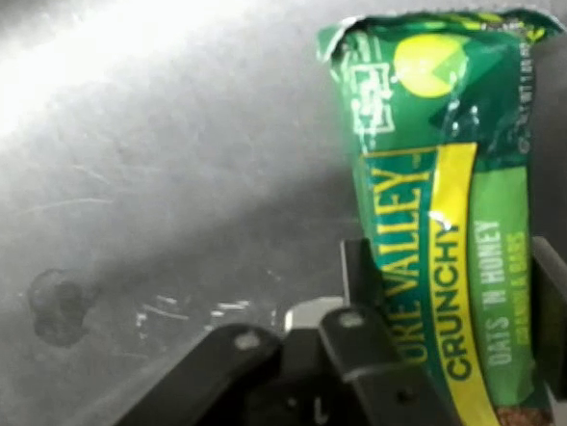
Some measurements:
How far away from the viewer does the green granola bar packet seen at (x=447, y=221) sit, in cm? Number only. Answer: 14.2
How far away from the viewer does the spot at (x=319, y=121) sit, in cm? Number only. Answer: 18.7
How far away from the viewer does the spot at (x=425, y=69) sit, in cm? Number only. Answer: 13.5
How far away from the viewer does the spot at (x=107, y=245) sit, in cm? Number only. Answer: 20.7
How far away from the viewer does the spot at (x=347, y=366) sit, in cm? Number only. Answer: 10.8
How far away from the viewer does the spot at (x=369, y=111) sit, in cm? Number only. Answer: 13.9
